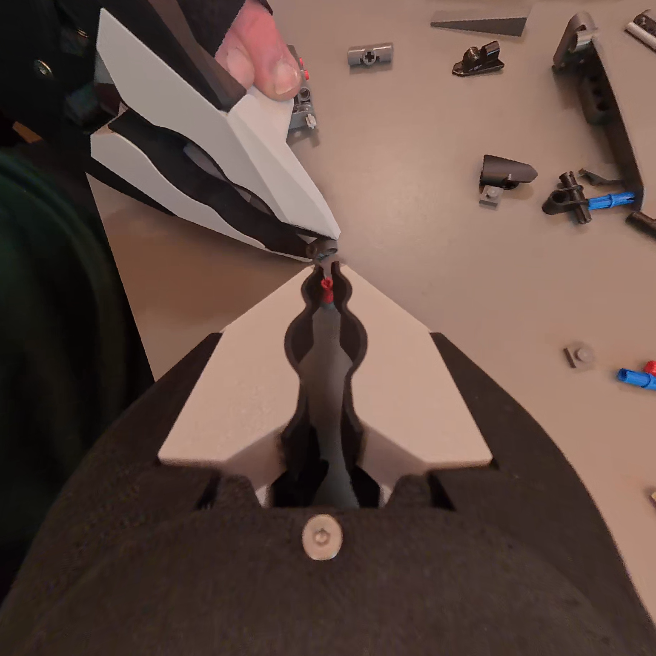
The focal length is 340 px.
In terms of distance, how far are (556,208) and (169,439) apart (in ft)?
0.535

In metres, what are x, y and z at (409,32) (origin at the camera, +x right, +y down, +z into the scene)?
(0.046, -0.169, 0.180)

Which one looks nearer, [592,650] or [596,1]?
[592,650]

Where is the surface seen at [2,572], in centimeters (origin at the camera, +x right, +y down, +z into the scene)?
(-13.7, 10.1, 15.3)

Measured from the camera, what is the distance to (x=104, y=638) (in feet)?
0.143

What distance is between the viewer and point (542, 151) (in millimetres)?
152

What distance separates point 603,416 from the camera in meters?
0.129

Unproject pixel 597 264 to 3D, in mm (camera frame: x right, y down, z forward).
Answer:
(110, -27, 139)

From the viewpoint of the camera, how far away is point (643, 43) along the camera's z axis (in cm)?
15.1

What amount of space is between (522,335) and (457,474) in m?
0.097

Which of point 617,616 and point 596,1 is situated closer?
point 617,616

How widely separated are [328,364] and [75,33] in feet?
0.472

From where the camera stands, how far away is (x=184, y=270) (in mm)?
180

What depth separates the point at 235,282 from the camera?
173 millimetres

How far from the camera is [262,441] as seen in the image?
0.069 metres

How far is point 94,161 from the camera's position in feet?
0.457

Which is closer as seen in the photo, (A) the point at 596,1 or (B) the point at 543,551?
(B) the point at 543,551

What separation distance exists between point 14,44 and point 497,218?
0.614 ft

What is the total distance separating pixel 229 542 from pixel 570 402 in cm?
13.3

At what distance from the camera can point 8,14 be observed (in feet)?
0.305

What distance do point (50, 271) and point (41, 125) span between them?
8.2cm
